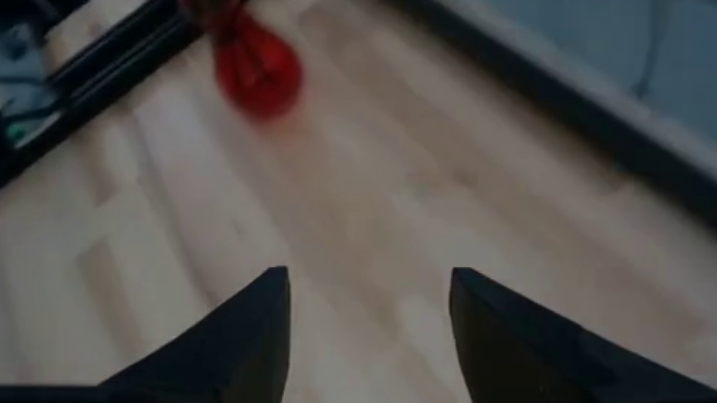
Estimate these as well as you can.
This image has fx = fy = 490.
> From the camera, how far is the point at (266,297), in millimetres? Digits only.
86
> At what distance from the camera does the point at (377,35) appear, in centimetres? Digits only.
39.1
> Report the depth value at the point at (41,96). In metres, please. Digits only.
0.433
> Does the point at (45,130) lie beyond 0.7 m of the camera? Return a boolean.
False
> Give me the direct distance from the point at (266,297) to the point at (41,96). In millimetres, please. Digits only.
460
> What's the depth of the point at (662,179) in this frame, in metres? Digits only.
0.274
